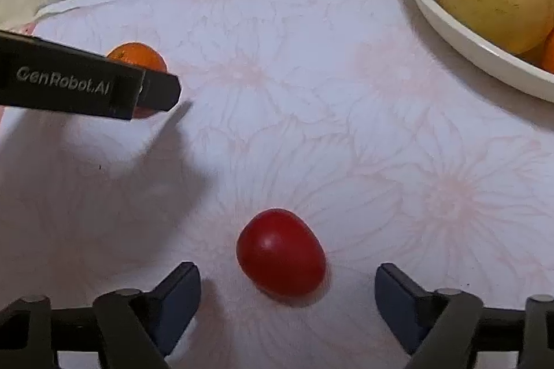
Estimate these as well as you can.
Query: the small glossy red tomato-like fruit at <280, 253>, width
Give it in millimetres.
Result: 37 millimetres wide.
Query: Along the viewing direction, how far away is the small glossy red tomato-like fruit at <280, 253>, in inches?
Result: Estimated at 6.0 inches.
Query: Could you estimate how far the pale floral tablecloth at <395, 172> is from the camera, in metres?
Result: Roughly 0.191 metres from the viewpoint.
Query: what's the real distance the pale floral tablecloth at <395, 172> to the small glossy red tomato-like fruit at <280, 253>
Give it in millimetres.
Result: roughly 71 millimetres
